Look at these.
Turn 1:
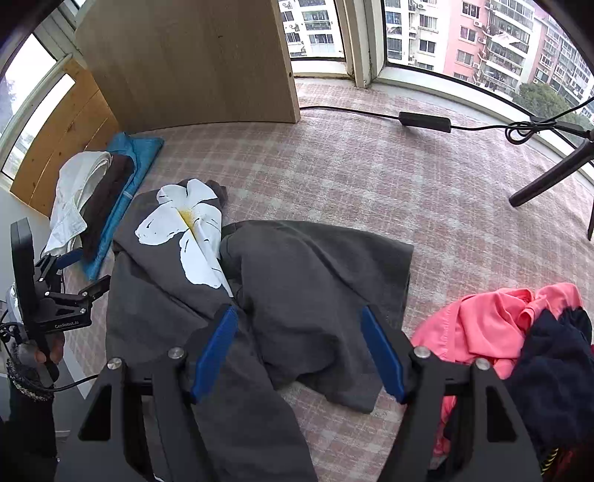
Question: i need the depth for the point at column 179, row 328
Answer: Roughly 16.9 cm.

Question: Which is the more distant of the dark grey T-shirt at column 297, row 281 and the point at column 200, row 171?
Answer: The point at column 200, row 171 is more distant.

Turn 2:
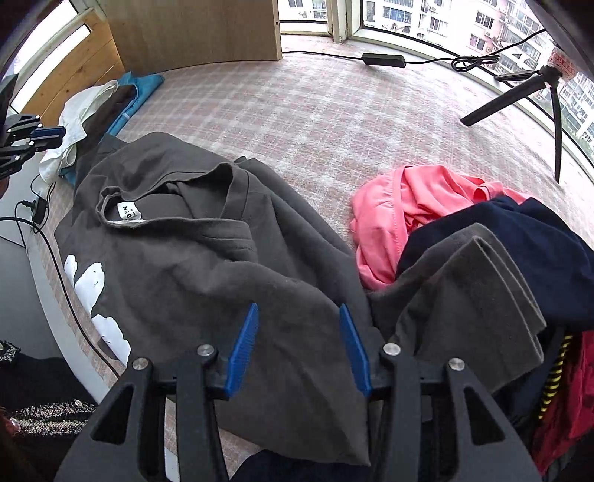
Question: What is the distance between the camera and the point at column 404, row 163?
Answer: 22.3 cm, roughly.

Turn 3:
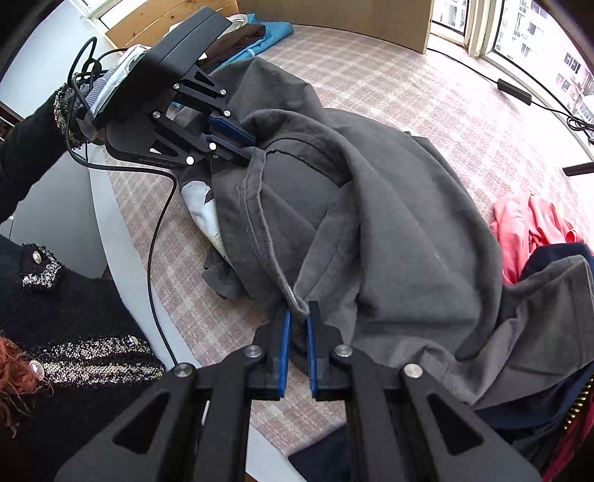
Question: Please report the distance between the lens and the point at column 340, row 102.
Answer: About 26.3 cm.

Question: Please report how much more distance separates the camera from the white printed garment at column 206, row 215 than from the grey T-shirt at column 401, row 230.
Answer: The white printed garment at column 206, row 215 is 3.9 cm farther back.

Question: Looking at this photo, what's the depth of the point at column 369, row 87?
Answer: The depth is 25.7 cm.

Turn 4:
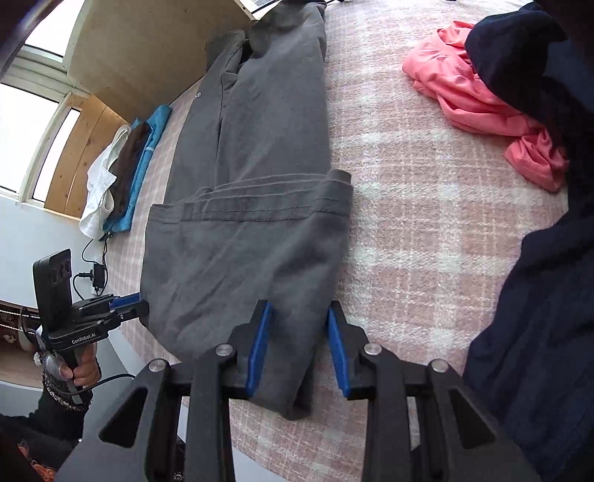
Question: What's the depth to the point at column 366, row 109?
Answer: Approximately 14.4 cm.

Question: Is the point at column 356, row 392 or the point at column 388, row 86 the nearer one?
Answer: Pretty sure it's the point at column 356, row 392.

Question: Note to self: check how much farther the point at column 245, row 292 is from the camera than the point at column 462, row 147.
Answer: About 4.9 cm further away.

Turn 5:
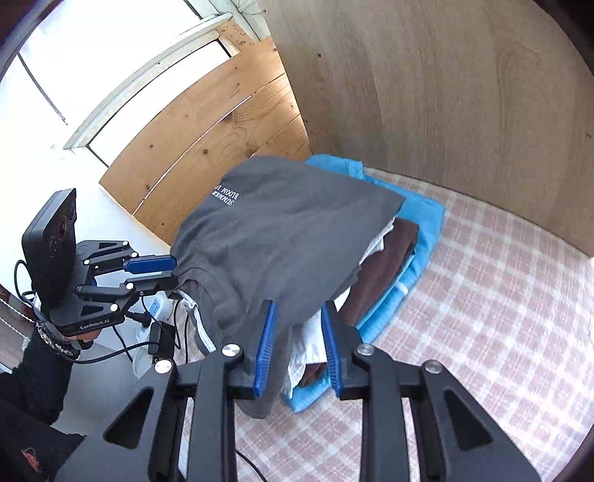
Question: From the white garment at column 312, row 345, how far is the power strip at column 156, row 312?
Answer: Estimated: 36.4 cm.

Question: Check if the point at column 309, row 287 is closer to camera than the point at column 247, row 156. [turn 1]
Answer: yes

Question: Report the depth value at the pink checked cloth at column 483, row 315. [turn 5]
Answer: The depth is 19.5 cm.

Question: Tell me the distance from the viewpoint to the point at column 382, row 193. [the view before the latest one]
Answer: It's 12.9 cm away.

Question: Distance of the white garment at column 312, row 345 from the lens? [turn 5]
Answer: Around 19.6 cm.

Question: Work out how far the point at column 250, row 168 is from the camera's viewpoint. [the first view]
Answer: Roughly 26.6 cm from the viewpoint.

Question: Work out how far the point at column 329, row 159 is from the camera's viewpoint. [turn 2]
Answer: The point at column 329, row 159 sits about 23.7 cm away.

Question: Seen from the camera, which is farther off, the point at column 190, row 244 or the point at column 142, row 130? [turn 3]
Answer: The point at column 190, row 244 is the more distant one.

